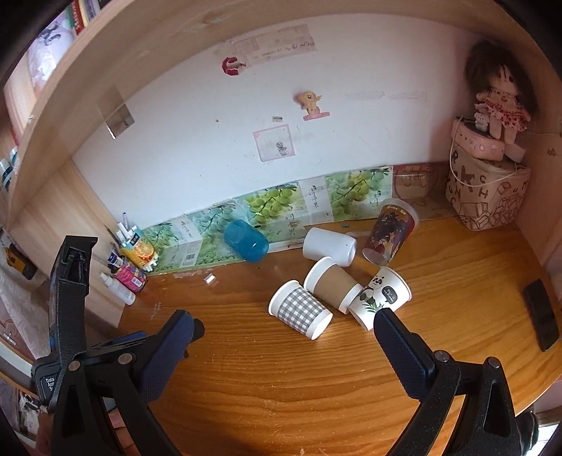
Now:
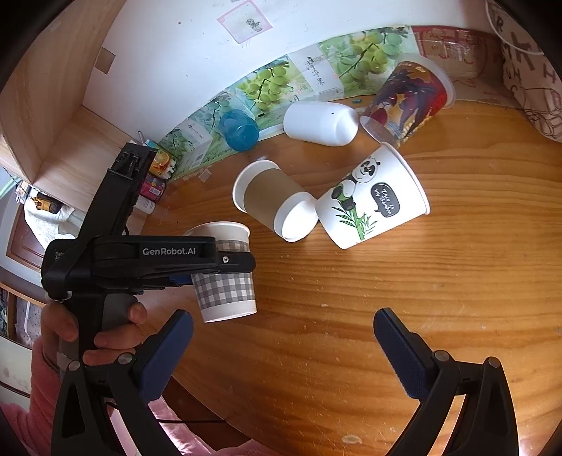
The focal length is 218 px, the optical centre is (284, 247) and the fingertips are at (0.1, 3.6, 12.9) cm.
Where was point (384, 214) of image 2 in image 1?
[389, 302]
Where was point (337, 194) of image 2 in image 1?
[363, 297]
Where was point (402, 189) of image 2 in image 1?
[397, 288]
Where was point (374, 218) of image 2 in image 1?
[385, 305]
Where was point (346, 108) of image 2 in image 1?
[353, 240]
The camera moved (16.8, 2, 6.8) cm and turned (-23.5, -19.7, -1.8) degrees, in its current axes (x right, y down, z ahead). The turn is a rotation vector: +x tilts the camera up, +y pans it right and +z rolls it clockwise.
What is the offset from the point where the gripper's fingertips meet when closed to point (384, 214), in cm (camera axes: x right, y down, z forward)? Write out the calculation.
Same point in image 1: (389, 302)
Lens distortion: too large to triangulate
Depth ~ 15.0 cm
Right of the camera ~ 7.5 cm
Down from the camera ~ -2.4 cm
Offset = (right, down, depth) - fingertips = (7.5, -2.4, 15.0) - (0.1, 3.6, 12.9) = (7.4, -6.0, 2.1) cm
Between the fingers? no
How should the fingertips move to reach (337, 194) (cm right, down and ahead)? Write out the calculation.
Same point in image 1: (363, 297)
Lens distortion: too large to triangulate
Depth ~ 16.7 cm
Right of the camera ~ 4.2 cm
Down from the camera ~ -4.3 cm
Offset = (right, down, depth) - fingertips = (4.2, -4.3, 16.7) - (0.1, 3.6, 12.9) = (4.1, -7.9, 3.8) cm
Between the fingers? no
